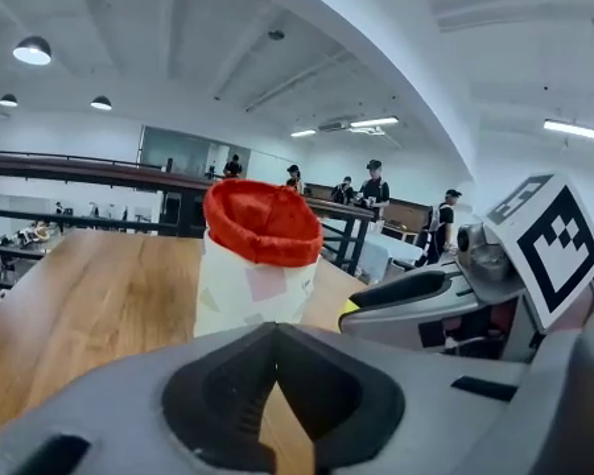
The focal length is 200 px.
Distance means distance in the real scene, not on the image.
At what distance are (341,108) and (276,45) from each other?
2448 millimetres

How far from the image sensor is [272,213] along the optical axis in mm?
373

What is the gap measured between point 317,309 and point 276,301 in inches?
12.02

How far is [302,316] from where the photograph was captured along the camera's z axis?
0.476m

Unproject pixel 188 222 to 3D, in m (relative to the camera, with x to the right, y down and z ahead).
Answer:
(-0.491, -0.066, 0.821)

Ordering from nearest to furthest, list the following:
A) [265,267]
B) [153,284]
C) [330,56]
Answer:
[265,267] → [153,284] → [330,56]

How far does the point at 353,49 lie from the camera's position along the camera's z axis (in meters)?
1.117

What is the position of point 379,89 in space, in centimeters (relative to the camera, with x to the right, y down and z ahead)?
(174.1, -294.1, 333.4)

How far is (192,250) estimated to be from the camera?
2.183ft

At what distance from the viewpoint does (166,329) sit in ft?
0.997

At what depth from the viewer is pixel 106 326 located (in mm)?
243

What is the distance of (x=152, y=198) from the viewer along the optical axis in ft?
17.097

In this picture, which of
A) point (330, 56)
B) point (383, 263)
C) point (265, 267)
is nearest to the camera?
point (265, 267)

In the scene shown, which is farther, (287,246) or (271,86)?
(271,86)

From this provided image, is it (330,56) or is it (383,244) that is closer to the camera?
(383,244)

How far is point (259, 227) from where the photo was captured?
372mm

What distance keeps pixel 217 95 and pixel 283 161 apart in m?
3.218

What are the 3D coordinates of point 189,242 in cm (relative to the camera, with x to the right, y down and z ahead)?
(-42.4, 2.2, 72.2)

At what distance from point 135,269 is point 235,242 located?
1.431 ft

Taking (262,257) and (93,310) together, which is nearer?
(262,257)

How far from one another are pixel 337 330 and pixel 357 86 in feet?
15.331

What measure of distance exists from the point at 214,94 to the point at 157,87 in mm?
1760

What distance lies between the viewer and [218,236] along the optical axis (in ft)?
0.716
